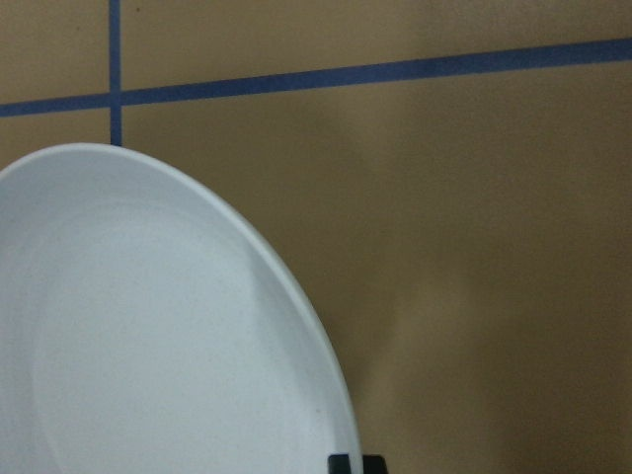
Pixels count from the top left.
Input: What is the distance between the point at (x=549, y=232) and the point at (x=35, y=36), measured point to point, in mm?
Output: 378 millimetres
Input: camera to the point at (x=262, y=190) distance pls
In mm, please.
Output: 282 millimetres
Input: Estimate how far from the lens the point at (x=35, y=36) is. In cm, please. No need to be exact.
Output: 34 centimetres
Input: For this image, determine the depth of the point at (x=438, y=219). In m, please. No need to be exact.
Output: 0.25 metres
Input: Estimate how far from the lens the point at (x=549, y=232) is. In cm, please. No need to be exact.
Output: 23 centimetres
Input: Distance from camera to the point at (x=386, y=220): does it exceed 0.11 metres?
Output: yes
